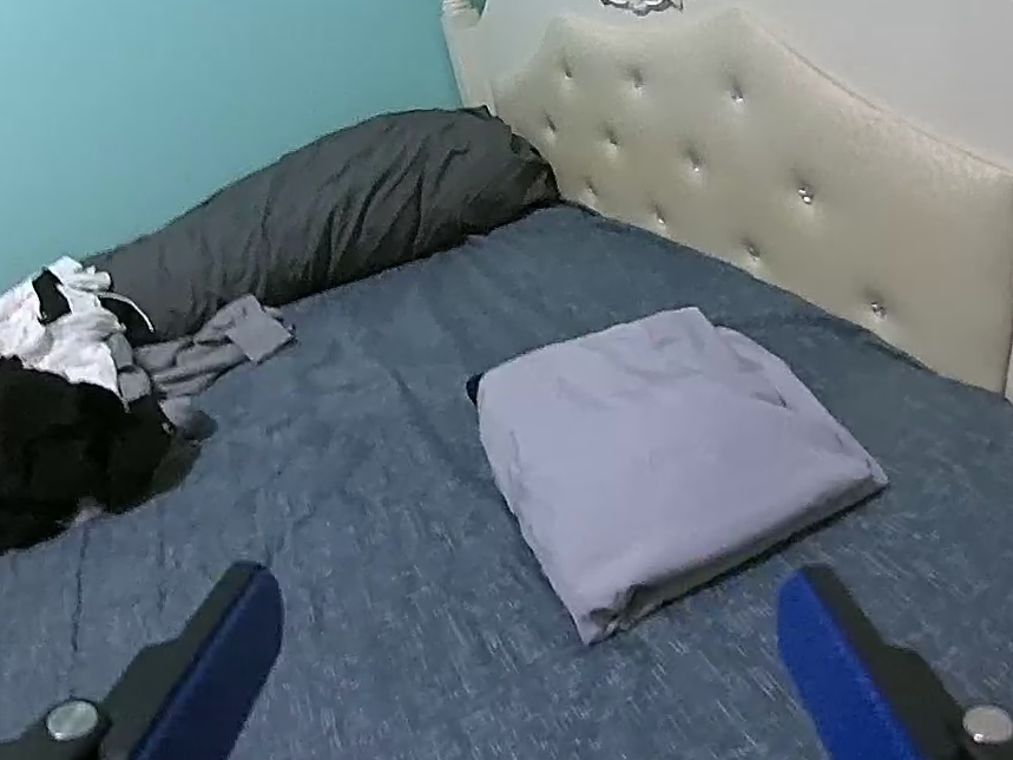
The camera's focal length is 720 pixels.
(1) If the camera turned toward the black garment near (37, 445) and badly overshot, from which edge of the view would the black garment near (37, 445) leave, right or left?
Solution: right
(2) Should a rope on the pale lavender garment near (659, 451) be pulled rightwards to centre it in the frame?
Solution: no
